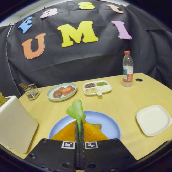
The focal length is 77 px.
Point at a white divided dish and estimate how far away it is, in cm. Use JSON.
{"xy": [105, 90], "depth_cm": 39.7}
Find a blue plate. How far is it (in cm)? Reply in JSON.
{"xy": [109, 125], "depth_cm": 19.1}
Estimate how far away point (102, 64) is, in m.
0.680
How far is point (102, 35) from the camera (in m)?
0.545
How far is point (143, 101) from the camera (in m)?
0.254
